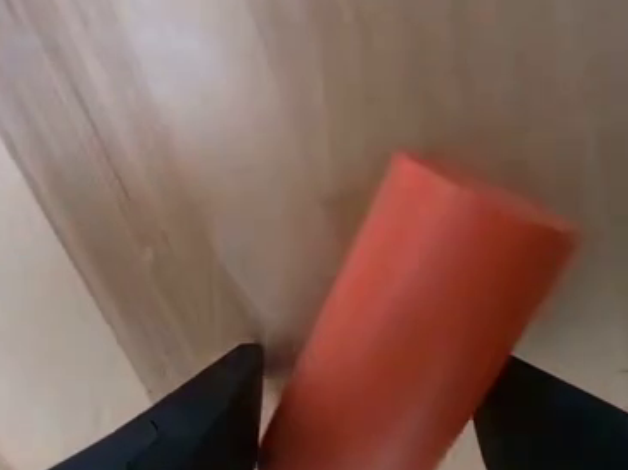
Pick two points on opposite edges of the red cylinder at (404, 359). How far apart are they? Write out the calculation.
Physical size ≈ 2.8 cm
Edges: (317, 316), (483, 399)
Size in pixels = sqrt((483 - 317)^2 + (399 - 316)^2) = 186 px
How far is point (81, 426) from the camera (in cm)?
11.2
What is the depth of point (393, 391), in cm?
7.9
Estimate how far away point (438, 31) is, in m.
0.09
